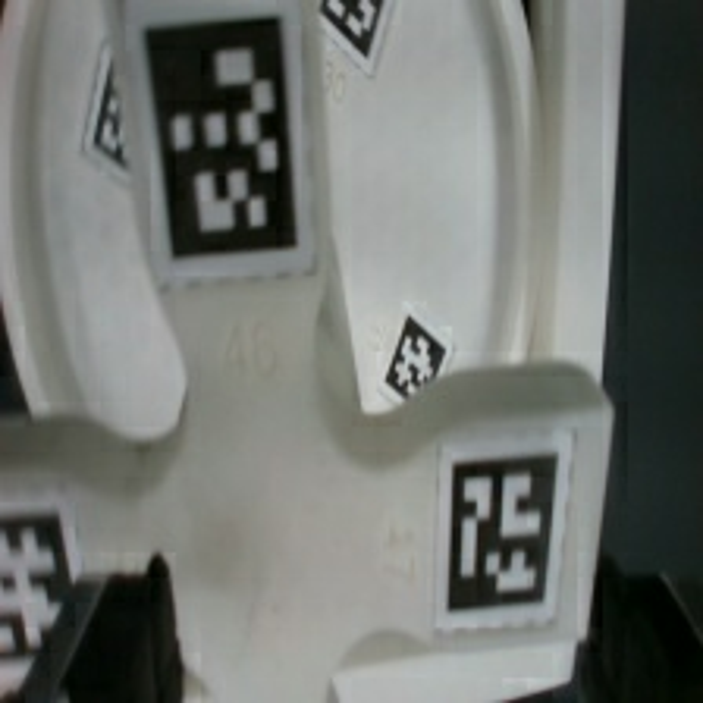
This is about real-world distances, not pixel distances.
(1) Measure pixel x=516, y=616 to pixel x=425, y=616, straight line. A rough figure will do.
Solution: 2 centimeters
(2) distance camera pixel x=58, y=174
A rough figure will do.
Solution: 18 centimeters
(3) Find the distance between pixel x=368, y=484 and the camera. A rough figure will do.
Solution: 9 centimeters
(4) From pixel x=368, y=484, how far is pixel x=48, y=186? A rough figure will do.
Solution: 15 centimeters
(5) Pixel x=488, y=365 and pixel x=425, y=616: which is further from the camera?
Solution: Pixel x=488, y=365
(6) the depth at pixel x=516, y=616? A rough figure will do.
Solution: 10 centimeters
